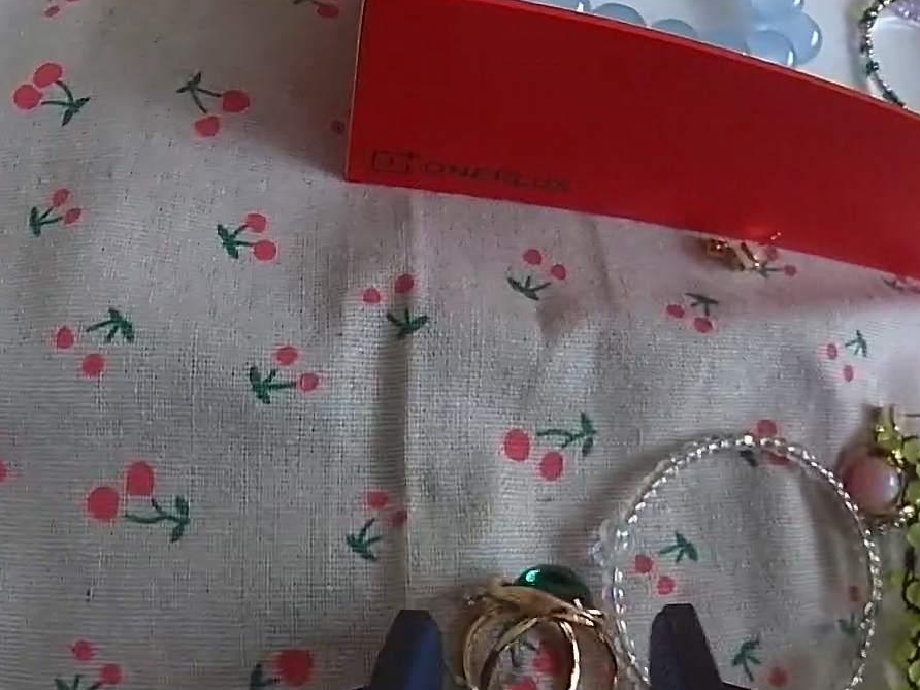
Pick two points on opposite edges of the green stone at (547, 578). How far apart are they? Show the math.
Actual span ~ 1.4 cm
Edge pixels: (524, 570), (591, 593)
Span in the image = sqrt((591 - 524)**2 + (593 - 570)**2) = 71 px
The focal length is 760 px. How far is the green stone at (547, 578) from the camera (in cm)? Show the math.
Distance = focal length * actual span / span in the image = 760 * 1.4 / 71 = 15.0 cm
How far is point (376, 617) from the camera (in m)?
0.127
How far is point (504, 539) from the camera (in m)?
0.137
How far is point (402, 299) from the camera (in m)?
0.142
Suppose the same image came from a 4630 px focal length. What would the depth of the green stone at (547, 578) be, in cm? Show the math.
Distance = focal length * actual span / span in the image = 4630 * 1.4 / 71 = 91.3 cm
